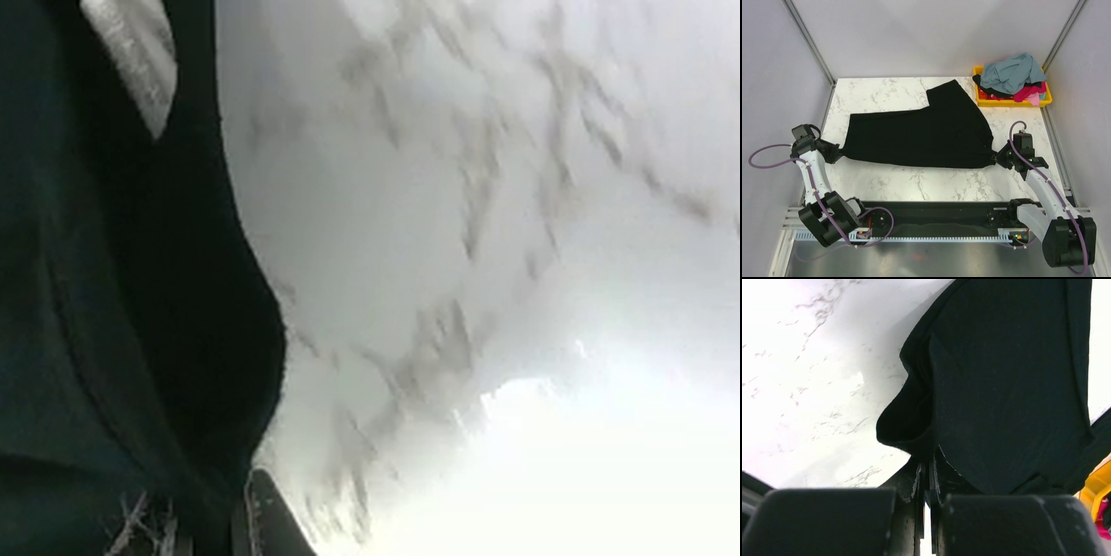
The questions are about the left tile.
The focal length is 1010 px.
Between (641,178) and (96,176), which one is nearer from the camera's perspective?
(641,178)

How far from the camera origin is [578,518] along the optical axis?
192 millimetres

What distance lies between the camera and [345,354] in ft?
0.661

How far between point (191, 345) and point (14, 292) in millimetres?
43

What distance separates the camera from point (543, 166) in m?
0.176

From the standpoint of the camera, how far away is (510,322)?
0.611 ft

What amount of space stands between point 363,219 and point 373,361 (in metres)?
0.028

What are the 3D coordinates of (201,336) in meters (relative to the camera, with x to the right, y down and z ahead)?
(-0.033, 0.011, 0.197)

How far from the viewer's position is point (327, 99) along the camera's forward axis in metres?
0.188

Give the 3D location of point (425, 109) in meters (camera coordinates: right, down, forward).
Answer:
(0.009, -0.029, 0.181)

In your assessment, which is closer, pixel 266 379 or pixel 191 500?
pixel 191 500

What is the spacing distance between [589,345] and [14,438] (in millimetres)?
119

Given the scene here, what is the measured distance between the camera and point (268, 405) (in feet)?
0.645

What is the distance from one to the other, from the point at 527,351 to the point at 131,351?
7.6 centimetres

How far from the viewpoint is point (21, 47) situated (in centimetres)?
19.5

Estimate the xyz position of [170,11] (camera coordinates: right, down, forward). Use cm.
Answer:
(-3.8, -5.0, 19.0)

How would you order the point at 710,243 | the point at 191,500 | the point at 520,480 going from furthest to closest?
the point at 520,480
the point at 710,243
the point at 191,500

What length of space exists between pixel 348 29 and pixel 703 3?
0.189 feet

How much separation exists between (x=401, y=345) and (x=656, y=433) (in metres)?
0.048

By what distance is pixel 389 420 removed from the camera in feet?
0.662

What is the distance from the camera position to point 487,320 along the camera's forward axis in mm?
188

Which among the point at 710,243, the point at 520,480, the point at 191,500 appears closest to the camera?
the point at 191,500

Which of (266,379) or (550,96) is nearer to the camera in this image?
(550,96)
